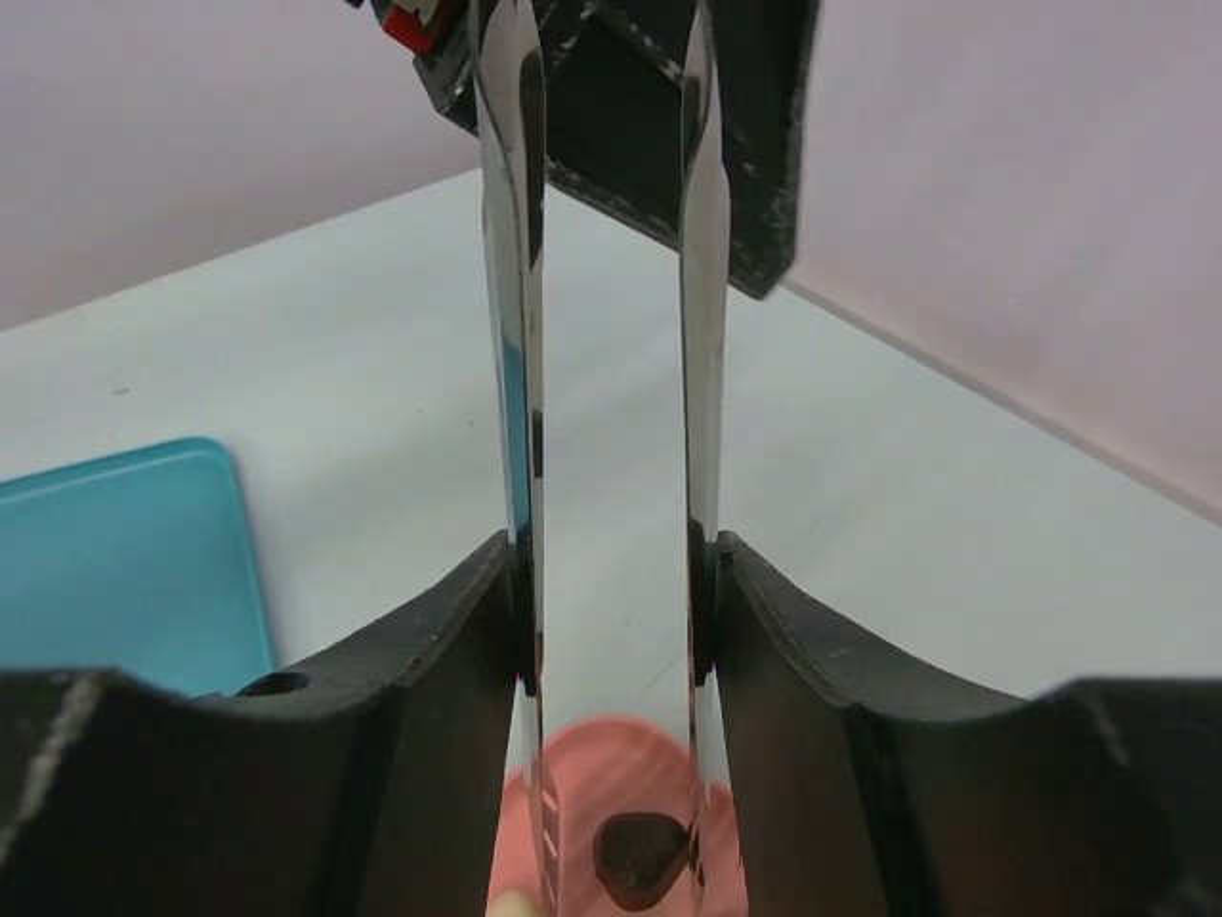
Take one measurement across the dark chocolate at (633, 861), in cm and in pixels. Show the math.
True span ≈ 3.1 cm
Edge pixels: (594, 861), (686, 861)
Span in the image = 686 - 594 = 92 px
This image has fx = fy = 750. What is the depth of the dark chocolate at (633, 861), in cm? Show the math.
Depth = focal length * true span / span in the image = 750 * 3.1 / 92 = 25.3 cm
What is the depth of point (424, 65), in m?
0.115
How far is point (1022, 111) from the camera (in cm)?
38.9
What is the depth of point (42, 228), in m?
0.481
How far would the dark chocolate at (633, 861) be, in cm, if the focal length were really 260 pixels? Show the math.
Depth = focal length * true span / span in the image = 260 * 3.1 / 92 = 8.8 cm
